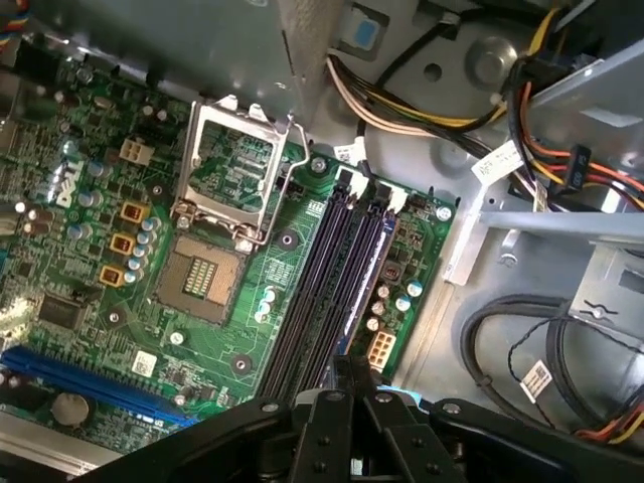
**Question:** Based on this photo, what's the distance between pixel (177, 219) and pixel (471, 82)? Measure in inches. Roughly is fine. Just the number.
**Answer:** 7

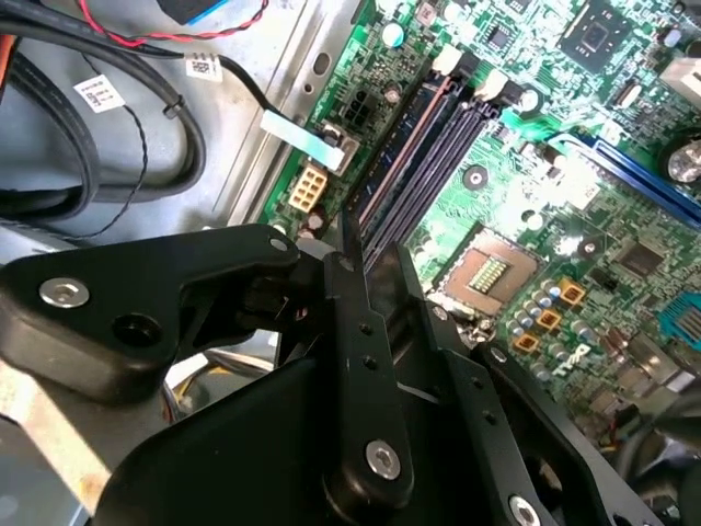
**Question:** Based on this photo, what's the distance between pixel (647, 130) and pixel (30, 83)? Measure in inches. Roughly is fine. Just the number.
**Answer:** 10

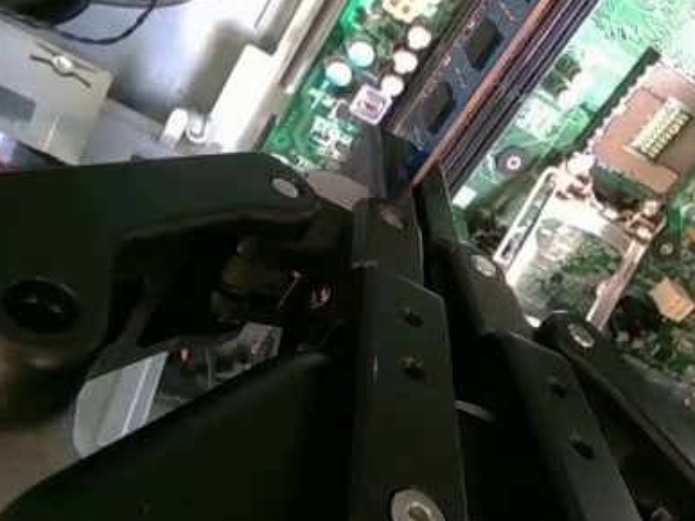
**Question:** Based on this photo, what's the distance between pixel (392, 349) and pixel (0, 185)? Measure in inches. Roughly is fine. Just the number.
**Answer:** 2

